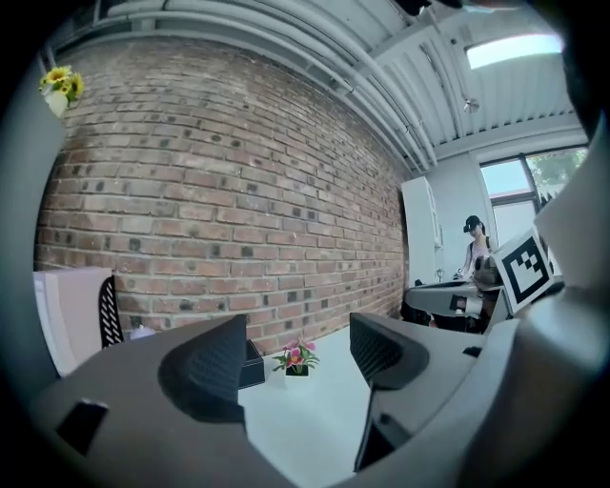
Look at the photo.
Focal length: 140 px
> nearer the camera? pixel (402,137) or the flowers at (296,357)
the flowers at (296,357)
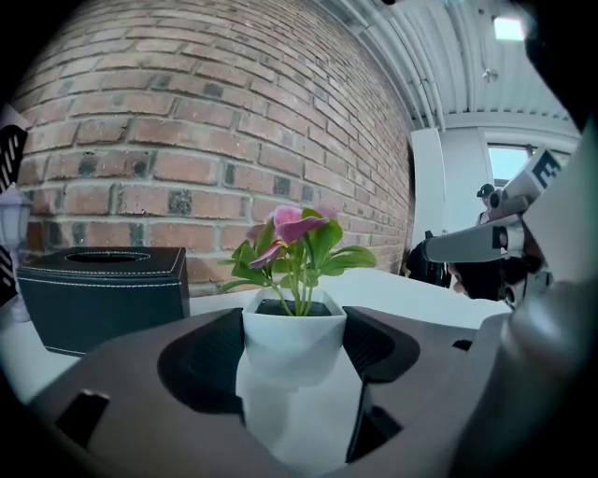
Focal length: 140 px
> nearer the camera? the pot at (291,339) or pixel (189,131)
the pot at (291,339)
